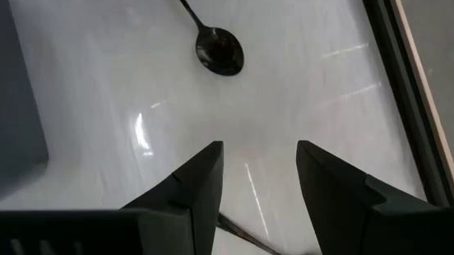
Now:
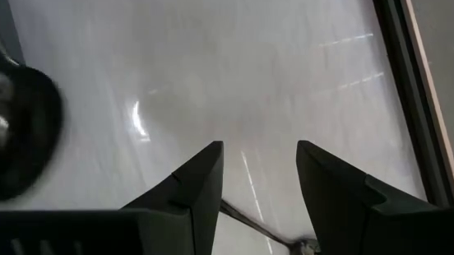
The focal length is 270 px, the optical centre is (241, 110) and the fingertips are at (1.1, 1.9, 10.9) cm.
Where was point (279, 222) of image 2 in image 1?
[285, 238]
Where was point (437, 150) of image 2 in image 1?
[437, 161]
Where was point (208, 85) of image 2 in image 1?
[211, 98]
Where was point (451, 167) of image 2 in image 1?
[453, 176]
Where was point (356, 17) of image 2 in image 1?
[352, 30]
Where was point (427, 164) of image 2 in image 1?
[428, 175]
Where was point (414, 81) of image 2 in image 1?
[411, 92]
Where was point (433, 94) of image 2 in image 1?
[431, 103]
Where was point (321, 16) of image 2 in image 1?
[317, 28]
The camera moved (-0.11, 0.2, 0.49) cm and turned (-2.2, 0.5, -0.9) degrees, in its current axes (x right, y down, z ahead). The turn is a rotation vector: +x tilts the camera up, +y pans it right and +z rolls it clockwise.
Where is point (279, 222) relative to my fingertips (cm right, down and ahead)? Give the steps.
Same point in image 1: (285, 238)
Lens distortion: small
Corrected for the turn = (285, 238) rotated by (2.2, -0.5, 0.9) degrees = (280, 226)
Disparity in y = 226 - 222 = 4 px, too small to triangulate
Depth by eye ≈ 26.0 cm
Right of the camera = (x - centre x) * depth / focal length = (279 - 241) * 26.0 / 270 = 3.7 cm
Down from the camera = (y - centre y) * depth / focal length = (222 - 110) * 26.0 / 270 = 10.8 cm
From the fingertips = (right, down, depth) - fingertips = (3.7, 10.8, 26.0) - (1.1, 1.9, 10.9) = (2.6, 8.9, 15.1) cm
Between the fingers? no
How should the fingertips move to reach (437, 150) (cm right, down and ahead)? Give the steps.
Same point in image 1: (437, 161)
Lens distortion: small
Corrected for the turn = (437, 161) rotated by (2.2, -0.5, 0.9) degrees = (431, 153)
Disparity in x = 431 - 437 = -6 px, too small to triangulate
Depth by eye ≈ 26.8 cm
Right of the camera = (x - centre x) * depth / focal length = (437 - 241) * 26.8 / 270 = 19.5 cm
Down from the camera = (y - centre y) * depth / focal length = (150 - 110) * 26.8 / 270 = 4.0 cm
From the fingertips = (right, down, depth) - fingertips = (19.5, 4.0, 26.8) - (1.1, 1.9, 10.9) = (18.4, 2.1, 15.9) cm
Between the fingers? no
